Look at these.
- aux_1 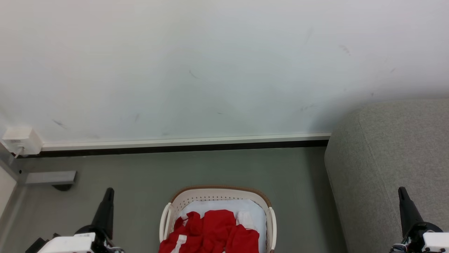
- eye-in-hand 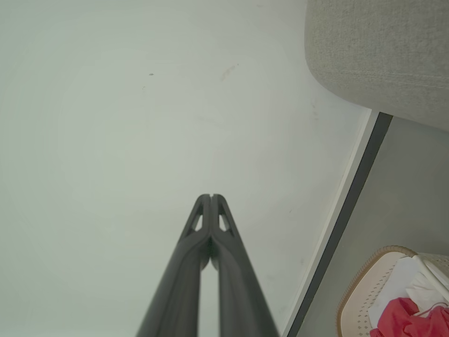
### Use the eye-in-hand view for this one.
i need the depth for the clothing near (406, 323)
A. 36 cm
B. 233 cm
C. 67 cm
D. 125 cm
A

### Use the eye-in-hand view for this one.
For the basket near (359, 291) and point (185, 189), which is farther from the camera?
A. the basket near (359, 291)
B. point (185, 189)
B

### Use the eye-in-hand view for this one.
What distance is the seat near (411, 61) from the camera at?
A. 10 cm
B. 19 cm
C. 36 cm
B

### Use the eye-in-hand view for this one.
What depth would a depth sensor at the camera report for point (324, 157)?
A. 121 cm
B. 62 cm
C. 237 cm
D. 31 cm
B

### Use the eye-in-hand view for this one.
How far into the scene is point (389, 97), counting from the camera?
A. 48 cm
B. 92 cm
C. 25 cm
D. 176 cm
C

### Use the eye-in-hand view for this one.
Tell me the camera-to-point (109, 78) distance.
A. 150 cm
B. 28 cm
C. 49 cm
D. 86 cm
C

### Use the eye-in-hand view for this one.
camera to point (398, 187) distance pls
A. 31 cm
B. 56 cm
B

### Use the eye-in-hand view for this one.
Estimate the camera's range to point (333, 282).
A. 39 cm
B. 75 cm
B

